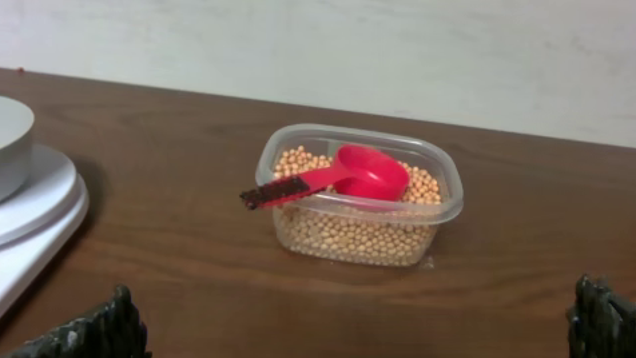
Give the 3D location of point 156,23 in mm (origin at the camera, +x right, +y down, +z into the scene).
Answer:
(-203, -198, 561)

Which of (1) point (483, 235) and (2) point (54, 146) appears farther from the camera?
(2) point (54, 146)

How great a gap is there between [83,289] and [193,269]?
0.072 metres

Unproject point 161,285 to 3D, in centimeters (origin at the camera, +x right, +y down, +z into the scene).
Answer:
(-11.1, 7.5, 31.5)

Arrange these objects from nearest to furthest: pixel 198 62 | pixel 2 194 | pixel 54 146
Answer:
pixel 2 194, pixel 54 146, pixel 198 62

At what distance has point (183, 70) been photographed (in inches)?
23.37

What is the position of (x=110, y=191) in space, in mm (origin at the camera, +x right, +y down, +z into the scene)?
(-187, 11, 404)

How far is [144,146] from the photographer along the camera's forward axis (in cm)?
47.7

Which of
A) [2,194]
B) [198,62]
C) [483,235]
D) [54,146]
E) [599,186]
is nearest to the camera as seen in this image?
[2,194]

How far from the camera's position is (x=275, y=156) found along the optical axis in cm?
34.9

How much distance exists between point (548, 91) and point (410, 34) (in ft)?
0.701

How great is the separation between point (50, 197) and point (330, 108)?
37.2 centimetres

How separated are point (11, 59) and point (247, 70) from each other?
0.311 m

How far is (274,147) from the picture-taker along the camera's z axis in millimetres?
350

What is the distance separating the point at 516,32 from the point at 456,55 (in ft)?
0.265

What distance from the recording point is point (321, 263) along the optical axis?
1.135ft

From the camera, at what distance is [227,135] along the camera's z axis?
51.5 centimetres

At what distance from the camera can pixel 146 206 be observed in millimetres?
389

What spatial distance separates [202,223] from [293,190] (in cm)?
12.8

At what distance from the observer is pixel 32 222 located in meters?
0.308

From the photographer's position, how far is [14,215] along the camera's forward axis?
1.011 ft

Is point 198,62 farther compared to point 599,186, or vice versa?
point 198,62
